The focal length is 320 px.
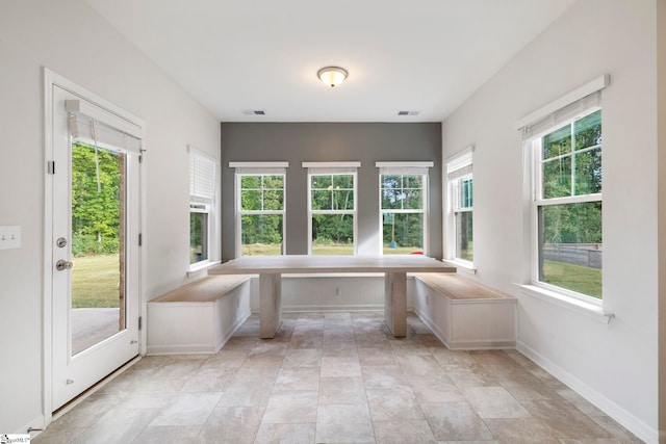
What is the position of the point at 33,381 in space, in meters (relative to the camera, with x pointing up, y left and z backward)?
(-0.92, 1.73, -1.84)

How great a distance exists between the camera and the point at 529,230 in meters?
2.86

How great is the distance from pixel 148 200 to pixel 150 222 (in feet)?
0.67

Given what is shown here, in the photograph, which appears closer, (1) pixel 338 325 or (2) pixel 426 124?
(1) pixel 338 325

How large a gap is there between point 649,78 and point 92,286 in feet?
12.5

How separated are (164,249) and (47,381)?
4.87 feet

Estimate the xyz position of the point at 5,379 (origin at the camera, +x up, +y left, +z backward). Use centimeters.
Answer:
(-82, 172, -167)

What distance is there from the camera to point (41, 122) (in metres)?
1.88

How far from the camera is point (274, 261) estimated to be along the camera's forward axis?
366cm

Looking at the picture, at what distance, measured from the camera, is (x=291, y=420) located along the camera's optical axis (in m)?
1.99

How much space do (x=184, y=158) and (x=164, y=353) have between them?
2073mm

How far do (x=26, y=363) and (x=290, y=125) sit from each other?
3864 millimetres

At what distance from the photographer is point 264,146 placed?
4.76m

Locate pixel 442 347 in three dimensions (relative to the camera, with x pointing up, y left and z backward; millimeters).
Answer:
(-1246, -1087, -3158)

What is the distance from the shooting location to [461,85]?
11.7 feet

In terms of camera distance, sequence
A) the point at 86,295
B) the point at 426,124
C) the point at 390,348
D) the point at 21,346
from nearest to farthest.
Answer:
1. the point at 21,346
2. the point at 86,295
3. the point at 390,348
4. the point at 426,124

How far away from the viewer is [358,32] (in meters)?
2.54

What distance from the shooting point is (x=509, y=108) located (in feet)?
10.0

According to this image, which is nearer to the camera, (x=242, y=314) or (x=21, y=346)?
(x=21, y=346)

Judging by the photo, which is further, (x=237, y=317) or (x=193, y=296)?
(x=237, y=317)

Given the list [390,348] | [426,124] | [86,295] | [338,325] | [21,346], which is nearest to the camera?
[21,346]

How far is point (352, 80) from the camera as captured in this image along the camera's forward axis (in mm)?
3379

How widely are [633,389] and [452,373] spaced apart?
43.8 inches
